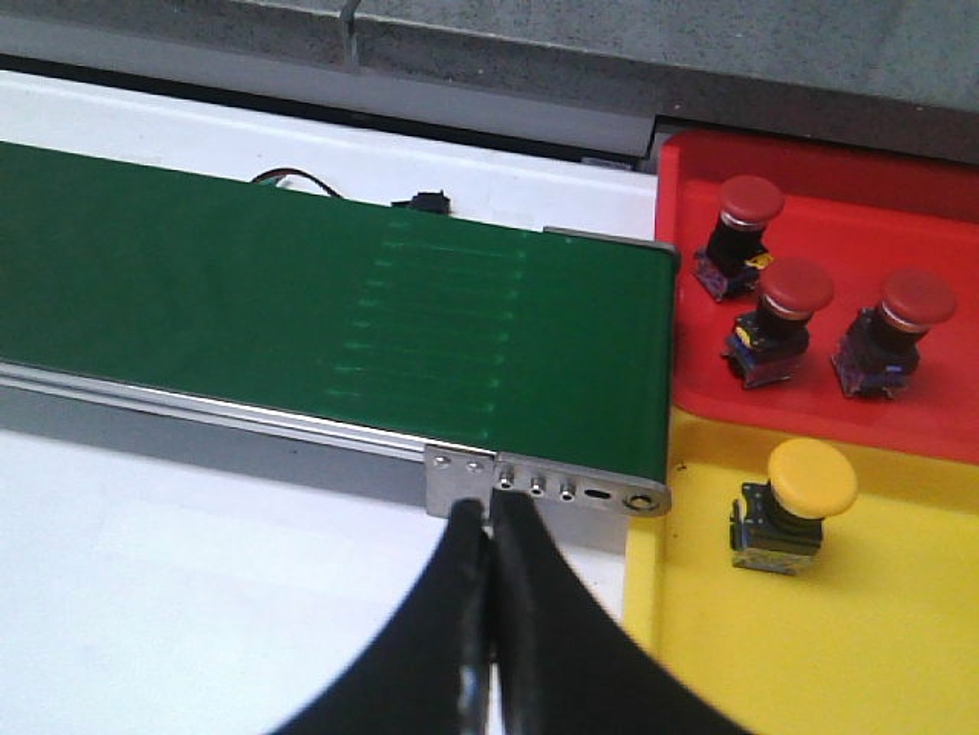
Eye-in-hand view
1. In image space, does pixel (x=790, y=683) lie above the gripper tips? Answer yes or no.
no
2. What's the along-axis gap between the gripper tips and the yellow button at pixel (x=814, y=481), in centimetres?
19cm
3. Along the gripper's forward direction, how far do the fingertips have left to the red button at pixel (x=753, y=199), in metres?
0.35m
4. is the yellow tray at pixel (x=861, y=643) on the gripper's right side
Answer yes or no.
yes
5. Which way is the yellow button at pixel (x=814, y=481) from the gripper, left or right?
right
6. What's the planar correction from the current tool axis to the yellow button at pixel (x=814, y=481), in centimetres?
14cm to the right, then 10cm down
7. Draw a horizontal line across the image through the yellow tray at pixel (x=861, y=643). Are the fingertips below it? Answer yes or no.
no
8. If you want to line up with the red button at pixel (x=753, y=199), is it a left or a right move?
right
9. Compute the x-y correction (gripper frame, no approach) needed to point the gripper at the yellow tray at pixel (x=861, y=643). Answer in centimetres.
18cm to the right, then 19cm down
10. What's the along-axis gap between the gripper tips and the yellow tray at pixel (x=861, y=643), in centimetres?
19cm
